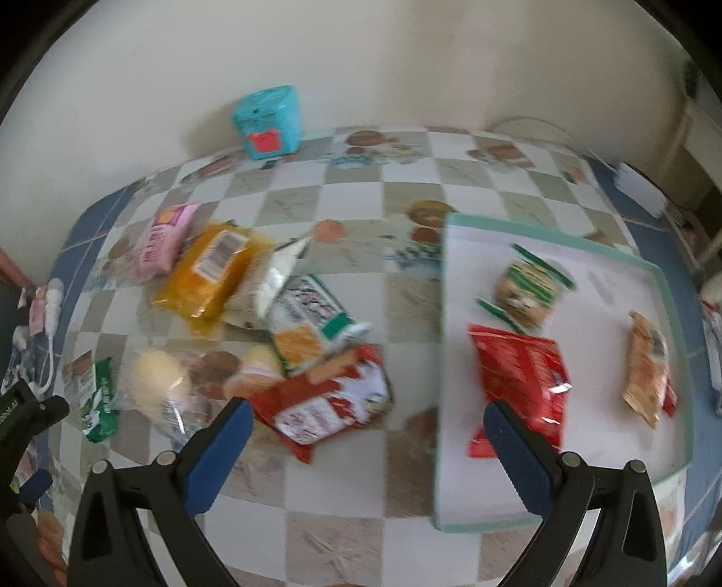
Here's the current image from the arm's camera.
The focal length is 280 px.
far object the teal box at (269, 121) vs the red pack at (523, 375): teal box
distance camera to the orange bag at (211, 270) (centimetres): 19.4
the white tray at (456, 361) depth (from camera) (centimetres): 18.7
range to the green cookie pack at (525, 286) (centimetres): 18.7
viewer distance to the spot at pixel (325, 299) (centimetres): 18.7
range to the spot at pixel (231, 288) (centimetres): 20.9
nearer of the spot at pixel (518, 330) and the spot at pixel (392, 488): spot at pixel (392, 488)
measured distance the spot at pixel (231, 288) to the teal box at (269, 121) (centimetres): 22.6
